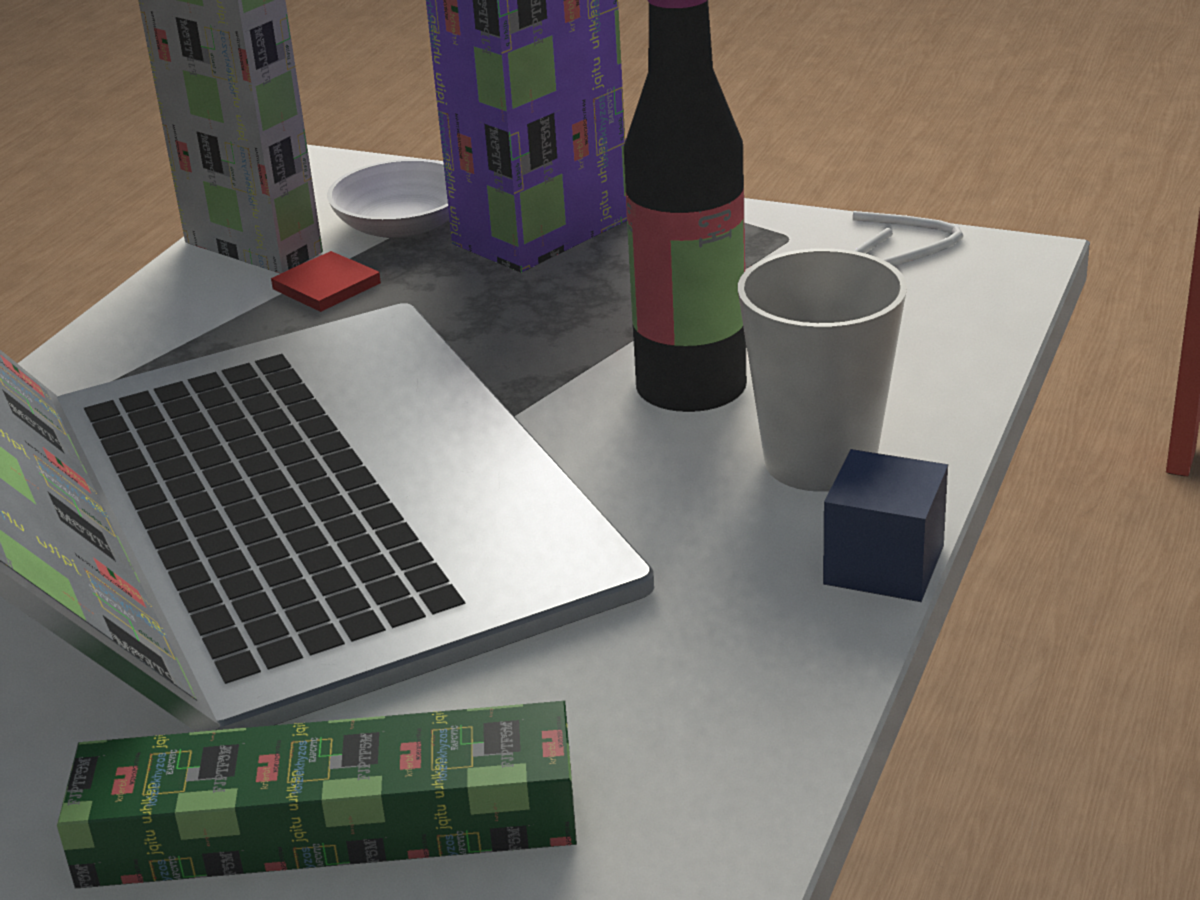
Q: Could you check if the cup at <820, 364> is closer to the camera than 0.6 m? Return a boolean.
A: false
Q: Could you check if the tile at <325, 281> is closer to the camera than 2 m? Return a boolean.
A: true
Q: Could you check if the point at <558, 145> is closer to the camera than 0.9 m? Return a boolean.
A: false
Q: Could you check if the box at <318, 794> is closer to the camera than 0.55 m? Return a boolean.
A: false
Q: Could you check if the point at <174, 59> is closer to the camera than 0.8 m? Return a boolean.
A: false
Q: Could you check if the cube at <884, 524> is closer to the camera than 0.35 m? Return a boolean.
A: false
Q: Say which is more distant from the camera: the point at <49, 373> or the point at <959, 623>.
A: the point at <959, 623>
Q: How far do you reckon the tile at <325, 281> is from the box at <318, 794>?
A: 0.479 m
